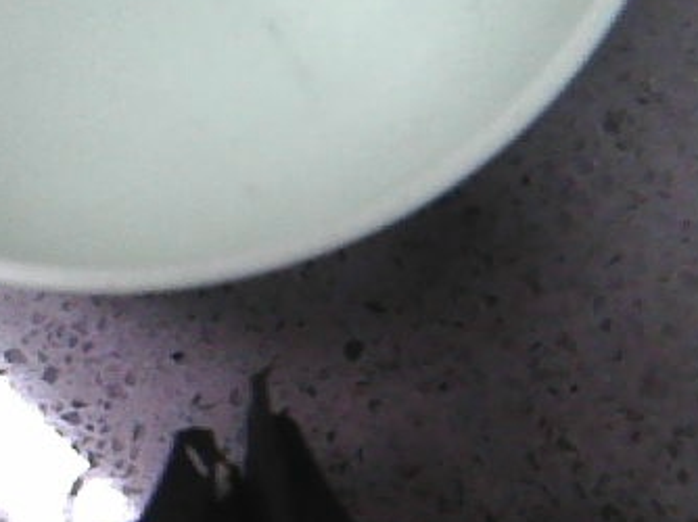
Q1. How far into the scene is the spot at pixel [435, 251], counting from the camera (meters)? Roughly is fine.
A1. 0.17 meters

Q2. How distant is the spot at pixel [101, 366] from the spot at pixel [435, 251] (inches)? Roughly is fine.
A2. 2 inches

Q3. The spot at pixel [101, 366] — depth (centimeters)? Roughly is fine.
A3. 16 centimeters

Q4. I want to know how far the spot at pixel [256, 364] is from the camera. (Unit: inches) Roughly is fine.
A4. 6 inches

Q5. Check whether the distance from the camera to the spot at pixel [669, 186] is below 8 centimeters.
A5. no

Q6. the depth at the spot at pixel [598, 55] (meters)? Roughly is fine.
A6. 0.18 meters

